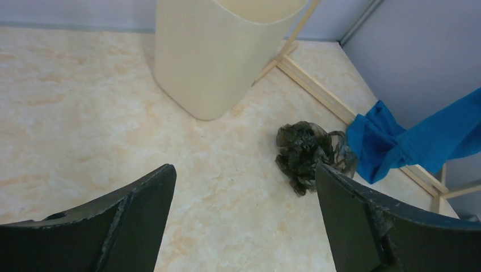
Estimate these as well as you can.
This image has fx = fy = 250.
| jaw tips to the bin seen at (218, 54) forward along the gripper's pointing direction | 24.5 cm. |
| the bag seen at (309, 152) lateral offset from jaws | 12.9 cm right. |
| depth to the bag | 49.0 cm. |
| side shift to align with the bin | 3.9 cm left. |
